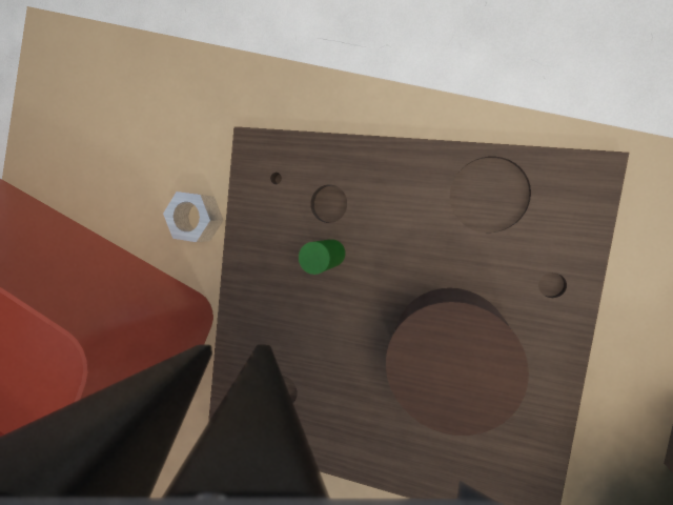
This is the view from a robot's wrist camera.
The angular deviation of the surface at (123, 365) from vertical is 0 deg.
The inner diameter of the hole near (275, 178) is 6 millimetres.
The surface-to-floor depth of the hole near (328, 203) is 6 millimetres.
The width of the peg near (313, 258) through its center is 14 millimetres.
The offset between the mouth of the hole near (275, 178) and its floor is 7 millimetres.
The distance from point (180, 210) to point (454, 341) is 159 millimetres.
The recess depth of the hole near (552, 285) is 4 millimetres.
